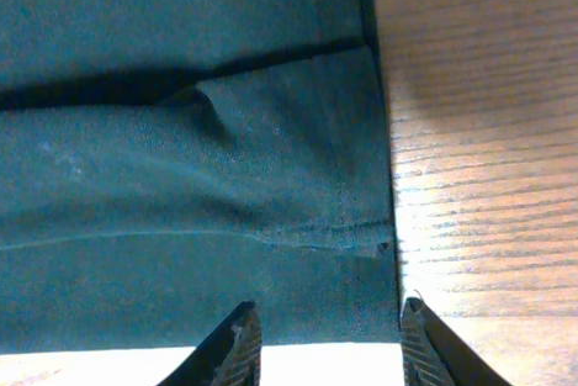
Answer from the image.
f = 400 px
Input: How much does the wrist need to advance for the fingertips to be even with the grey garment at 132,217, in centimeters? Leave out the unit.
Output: 7.7
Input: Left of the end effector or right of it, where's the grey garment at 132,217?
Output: left
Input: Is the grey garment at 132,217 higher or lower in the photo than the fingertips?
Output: higher
